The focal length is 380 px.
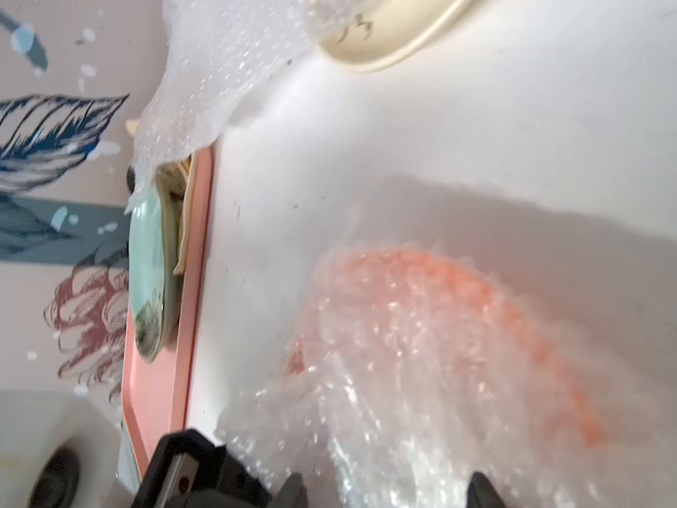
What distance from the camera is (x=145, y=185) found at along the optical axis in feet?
1.273

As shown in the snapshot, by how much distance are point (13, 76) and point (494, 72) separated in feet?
1.914

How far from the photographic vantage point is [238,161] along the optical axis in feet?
1.024

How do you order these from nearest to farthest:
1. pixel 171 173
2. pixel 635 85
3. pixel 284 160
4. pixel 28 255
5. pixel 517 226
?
pixel 635 85
pixel 517 226
pixel 284 160
pixel 171 173
pixel 28 255

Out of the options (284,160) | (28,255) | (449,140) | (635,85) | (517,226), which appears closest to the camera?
(635,85)

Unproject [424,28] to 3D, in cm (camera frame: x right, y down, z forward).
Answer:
(3.0, -7.3, 13.4)

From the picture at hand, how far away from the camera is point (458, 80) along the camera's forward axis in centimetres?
13.6

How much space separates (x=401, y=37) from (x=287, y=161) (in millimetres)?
114

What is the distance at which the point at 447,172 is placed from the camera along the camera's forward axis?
0.137m

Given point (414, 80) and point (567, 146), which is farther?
point (414, 80)

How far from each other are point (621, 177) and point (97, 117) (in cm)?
61.8

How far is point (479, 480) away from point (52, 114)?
0.623 meters

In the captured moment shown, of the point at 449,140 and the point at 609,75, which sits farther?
the point at 449,140

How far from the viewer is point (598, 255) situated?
93mm

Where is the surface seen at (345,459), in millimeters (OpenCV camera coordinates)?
(3, 60, 117)

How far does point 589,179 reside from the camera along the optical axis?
95 mm

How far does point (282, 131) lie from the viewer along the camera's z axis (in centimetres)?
25.0

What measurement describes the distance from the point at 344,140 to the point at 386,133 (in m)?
0.031

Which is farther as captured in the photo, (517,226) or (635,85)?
(517,226)

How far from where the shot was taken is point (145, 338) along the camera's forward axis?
0.460 m

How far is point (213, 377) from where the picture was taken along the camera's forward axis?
0.336 meters

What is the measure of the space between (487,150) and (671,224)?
56 mm

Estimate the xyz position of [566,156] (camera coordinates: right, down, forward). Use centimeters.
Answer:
(6.4, -2.5, 10.1)
